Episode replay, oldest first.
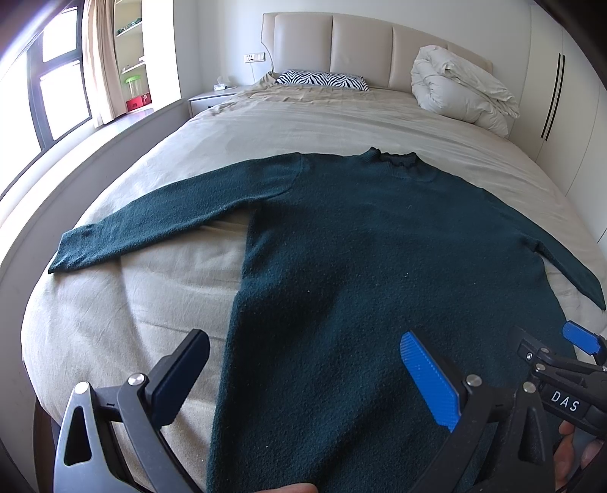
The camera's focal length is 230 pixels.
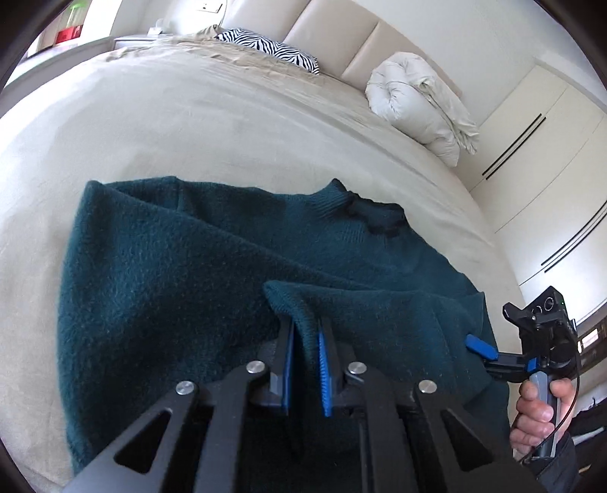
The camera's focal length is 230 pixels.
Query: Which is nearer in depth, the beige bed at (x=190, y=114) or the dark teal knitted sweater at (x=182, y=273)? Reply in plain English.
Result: Depth-wise, of the beige bed at (x=190, y=114) and the dark teal knitted sweater at (x=182, y=273), the nearer is the dark teal knitted sweater.
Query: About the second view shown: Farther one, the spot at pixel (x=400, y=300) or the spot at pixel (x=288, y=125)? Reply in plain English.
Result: When the spot at pixel (x=400, y=300) and the spot at pixel (x=288, y=125) are compared by camera distance, the farther is the spot at pixel (x=288, y=125).
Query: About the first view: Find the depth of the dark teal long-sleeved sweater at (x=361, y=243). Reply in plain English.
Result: The dark teal long-sleeved sweater at (x=361, y=243) is at a depth of 25.6 centimeters.
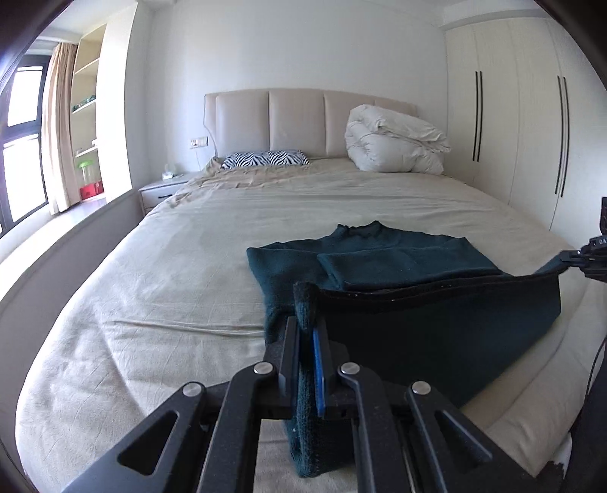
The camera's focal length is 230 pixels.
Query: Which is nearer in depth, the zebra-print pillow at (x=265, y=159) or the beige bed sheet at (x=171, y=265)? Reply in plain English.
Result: Looking at the zebra-print pillow at (x=265, y=159) and the beige bed sheet at (x=171, y=265), the camera sits closer to the beige bed sheet.
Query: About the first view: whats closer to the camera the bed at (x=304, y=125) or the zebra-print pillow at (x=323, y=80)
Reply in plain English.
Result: Comparing the bed at (x=304, y=125) and the zebra-print pillow at (x=323, y=80), the smaller distance from the camera belongs to the bed.
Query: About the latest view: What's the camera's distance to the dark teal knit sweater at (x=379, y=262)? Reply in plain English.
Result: The distance between the lens and the dark teal knit sweater at (x=379, y=262) is 38.5 centimeters.
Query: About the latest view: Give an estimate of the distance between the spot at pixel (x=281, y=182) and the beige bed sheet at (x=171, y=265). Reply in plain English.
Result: The distance of the spot at pixel (x=281, y=182) from the beige bed sheet at (x=171, y=265) is about 72.4 centimeters.
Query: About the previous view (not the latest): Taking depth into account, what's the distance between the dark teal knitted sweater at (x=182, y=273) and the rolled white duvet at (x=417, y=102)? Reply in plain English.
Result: The distance of the dark teal knitted sweater at (x=182, y=273) from the rolled white duvet at (x=417, y=102) is about 121.3 centimeters.
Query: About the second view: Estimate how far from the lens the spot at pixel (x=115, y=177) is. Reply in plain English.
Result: The spot at pixel (x=115, y=177) appears at a camera distance of 11.9 centimeters.
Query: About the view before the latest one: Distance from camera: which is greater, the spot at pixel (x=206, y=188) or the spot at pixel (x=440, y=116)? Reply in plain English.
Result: Of the spot at pixel (x=206, y=188) and the spot at pixel (x=440, y=116), the one sitting further away is the spot at pixel (x=440, y=116).
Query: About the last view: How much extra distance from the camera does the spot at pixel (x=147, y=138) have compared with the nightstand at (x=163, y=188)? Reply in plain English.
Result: Along the viewing axis, the spot at pixel (x=147, y=138) lies beyond the nightstand at (x=163, y=188) by 28.3 centimeters.
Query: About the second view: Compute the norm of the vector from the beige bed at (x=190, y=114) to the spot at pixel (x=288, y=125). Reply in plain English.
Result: The Euclidean distance from the beige bed at (x=190, y=114) to the spot at pixel (x=288, y=125) measures 14.8 centimeters.
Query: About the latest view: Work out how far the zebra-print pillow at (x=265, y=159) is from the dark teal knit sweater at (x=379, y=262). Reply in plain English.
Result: distance from the zebra-print pillow at (x=265, y=159) to the dark teal knit sweater at (x=379, y=262) is roughly 141.4 centimeters
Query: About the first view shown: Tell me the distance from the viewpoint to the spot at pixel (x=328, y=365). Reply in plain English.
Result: From where the picture was taken, the spot at pixel (x=328, y=365) is about 16.9 centimeters away.
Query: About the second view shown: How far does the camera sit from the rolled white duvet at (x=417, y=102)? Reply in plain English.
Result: From the look of it, the rolled white duvet at (x=417, y=102) is 81.8 centimeters from the camera.
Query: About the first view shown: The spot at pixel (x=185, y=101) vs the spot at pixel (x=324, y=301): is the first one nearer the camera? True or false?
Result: False
